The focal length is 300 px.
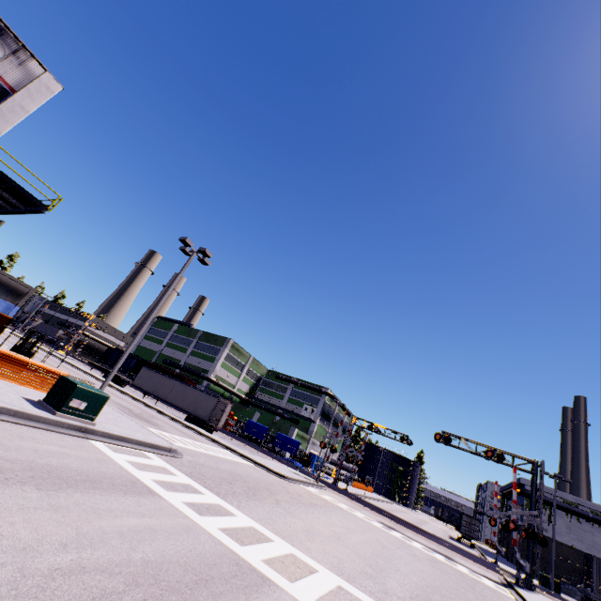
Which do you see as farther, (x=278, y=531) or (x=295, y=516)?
(x=295, y=516)

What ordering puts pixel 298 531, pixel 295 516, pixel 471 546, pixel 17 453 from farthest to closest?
1. pixel 471 546
2. pixel 295 516
3. pixel 298 531
4. pixel 17 453

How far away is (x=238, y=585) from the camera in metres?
5.35

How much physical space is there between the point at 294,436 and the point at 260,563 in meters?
49.2

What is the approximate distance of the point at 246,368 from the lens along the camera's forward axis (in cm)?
6400

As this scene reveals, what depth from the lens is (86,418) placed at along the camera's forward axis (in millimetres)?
10836

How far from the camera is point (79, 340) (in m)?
79.4

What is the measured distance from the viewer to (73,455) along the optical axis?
798 centimetres

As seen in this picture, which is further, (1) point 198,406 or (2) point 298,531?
(1) point 198,406

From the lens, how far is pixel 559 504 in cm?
3875

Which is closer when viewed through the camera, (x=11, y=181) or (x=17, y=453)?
(x=17, y=453)

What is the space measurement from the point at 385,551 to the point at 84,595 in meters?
14.6

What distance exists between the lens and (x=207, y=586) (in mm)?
4902

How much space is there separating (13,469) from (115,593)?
379 cm

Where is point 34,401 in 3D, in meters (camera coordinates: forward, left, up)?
(10.61, 9.40, -3.56)

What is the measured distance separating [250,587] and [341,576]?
4038 millimetres

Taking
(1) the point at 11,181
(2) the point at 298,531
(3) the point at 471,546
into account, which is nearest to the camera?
(2) the point at 298,531

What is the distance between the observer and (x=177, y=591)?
14.6 feet

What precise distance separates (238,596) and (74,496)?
3648mm

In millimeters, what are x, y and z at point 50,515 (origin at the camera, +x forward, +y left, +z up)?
(4891, 4073, -3492)

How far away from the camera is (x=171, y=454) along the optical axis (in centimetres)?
1342

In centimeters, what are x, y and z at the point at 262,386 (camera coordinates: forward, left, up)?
(6900, 873, -1973)

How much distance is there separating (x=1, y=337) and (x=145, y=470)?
39154mm
